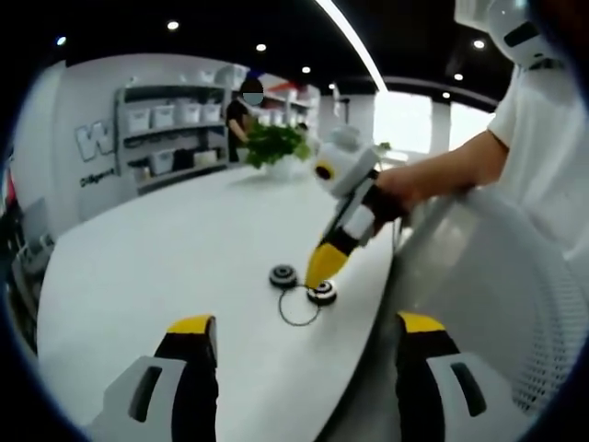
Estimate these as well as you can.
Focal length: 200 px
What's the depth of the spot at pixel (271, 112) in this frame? The depth is 307.6 cm.
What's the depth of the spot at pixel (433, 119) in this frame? The depth is 359.3 cm.
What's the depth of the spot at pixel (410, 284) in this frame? The depth is 27.7 cm.
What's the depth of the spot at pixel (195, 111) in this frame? The depth is 173.9 cm.
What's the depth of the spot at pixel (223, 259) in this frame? The depth is 35.0 cm.
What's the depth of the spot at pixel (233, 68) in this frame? The depth is 192.3 cm.
